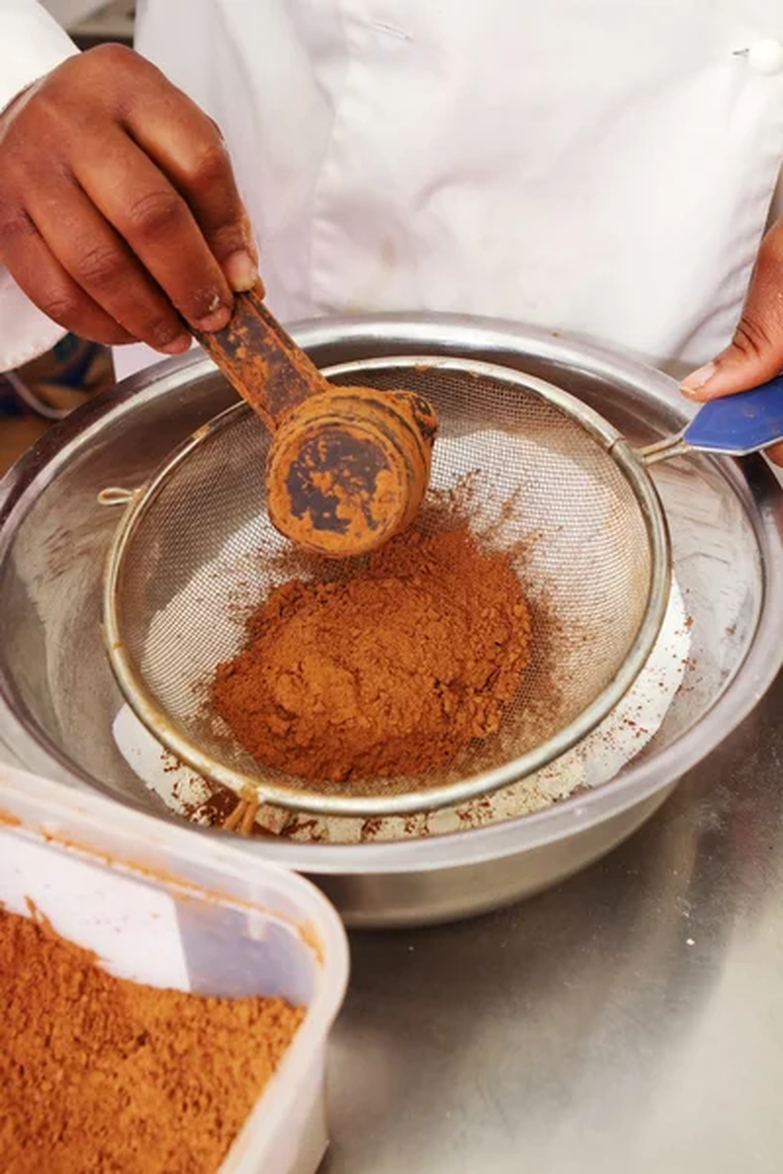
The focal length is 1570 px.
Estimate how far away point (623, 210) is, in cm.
63.7
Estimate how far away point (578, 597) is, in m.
0.640
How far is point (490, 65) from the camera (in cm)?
60.7
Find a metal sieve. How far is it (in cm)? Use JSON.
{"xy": [513, 509], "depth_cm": 67.1}
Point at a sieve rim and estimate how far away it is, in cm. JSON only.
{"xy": [447, 789], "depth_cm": 53.2}
